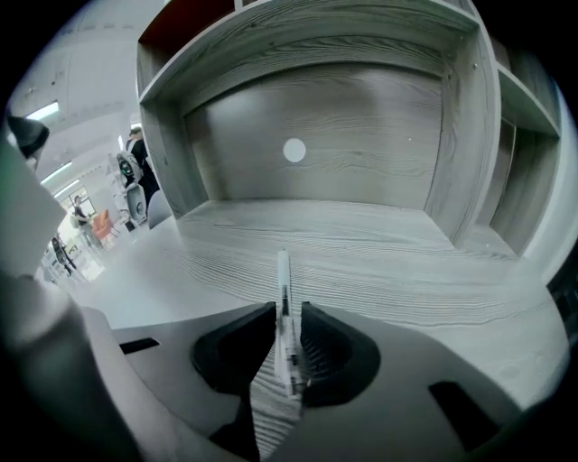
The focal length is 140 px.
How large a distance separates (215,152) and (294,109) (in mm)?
236

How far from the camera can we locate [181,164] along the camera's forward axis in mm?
301

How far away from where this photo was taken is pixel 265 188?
339 millimetres

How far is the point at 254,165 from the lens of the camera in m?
0.31

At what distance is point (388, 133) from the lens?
0.18 m

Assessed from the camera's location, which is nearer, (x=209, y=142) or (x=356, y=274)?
(x=356, y=274)

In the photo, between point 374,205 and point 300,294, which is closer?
point 300,294

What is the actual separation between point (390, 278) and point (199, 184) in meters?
0.51

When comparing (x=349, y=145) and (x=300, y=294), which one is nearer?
(x=300, y=294)

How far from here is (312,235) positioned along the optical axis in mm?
205

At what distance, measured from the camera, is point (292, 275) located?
0.15m

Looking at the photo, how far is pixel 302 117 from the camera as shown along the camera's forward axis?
0.22 meters

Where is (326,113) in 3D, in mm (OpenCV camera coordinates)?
(68, -227, 201)

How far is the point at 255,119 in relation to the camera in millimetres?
241

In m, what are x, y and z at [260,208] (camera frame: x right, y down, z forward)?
(-0.068, -0.059, 0.308)

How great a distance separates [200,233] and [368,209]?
344 mm

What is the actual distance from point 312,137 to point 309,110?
54 millimetres
